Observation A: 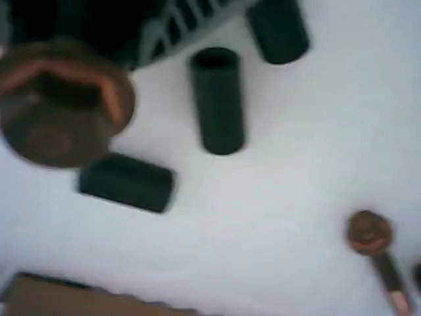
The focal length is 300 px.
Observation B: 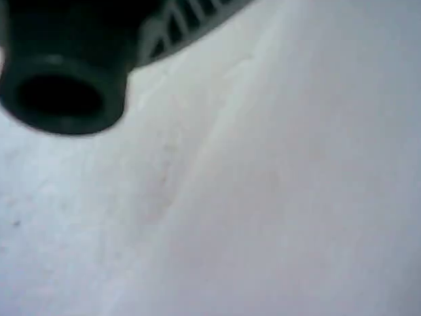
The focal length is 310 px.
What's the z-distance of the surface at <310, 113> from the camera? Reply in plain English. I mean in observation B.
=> Judging by eye, the surface at <310, 113> is 256 mm from the camera.
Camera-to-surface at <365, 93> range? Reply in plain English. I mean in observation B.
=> The depth of the surface at <365, 93> is 260 mm.
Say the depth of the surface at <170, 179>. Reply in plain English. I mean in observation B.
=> The camera sees the surface at <170, 179> at a depth of 245 mm.
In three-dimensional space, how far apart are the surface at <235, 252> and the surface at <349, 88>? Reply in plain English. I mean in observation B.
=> The distance separating the surface at <235, 252> and the surface at <349, 88> is roughly 168 mm.
